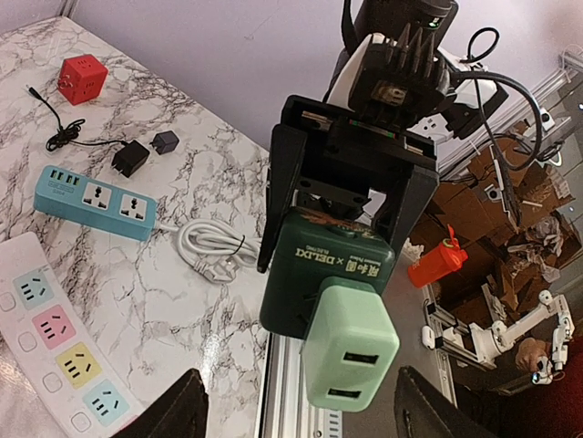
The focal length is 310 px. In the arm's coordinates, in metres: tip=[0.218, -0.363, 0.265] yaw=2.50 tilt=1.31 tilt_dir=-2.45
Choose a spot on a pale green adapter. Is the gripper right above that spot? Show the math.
Pale green adapter: pixel (351, 347)
Going straight down, the gripper lands at: (134, 423)
Offset right in the image ≈ 0.009 m
Offset up in the image ≈ 0.011 m
Image right, in the arm's axes = (cos(yaw), sin(yaw)) = (cos(2.50), sin(2.50)) = (-0.801, 0.598)
Image up, in the arm's axes = (-sin(yaw), cos(yaw)) = (-0.598, -0.801)
Move = offset right × image right + offset up × image up = 0.009 × (-0.801, 0.598) + 0.011 × (-0.598, -0.801) = (-0.014, -0.003) m
Target = tip + move = (0.218, -0.363) + (-0.014, -0.003) = (0.204, -0.366) m
Length of the move = √((-0.014)² + (-0.003)²) = 0.014 m
Lined up (within 0.02 m)? 0.014 < 0.02, so yes
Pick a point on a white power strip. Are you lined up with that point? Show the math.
White power strip: pixel (79, 388)
Going straight down, the gripper lands at: (134, 423)
Offset right in the image ≈ -0.063 m
Offset up in the image ≈ 0.013 m
Image right, in the arm's axes = (cos(yaw), sin(yaw)) = (cos(2.50), sin(2.50)) = (-0.801, 0.598)
Image up, in the arm's axes = (-sin(yaw), cos(yaw)) = (-0.598, -0.801)
Move = offset right × image right + offset up × image up = -0.063 × (-0.801, 0.598) + 0.013 × (-0.598, -0.801) = (0.043, -0.048) m
Target = tip + move = (0.218, -0.363) + (0.043, -0.048) = (0.261, -0.411) m
Length of the move = √(0.043² + (-0.048)²) = 0.064 m
Lined up (within 0.02 m)? 0.064 ≥ 0.02, so no
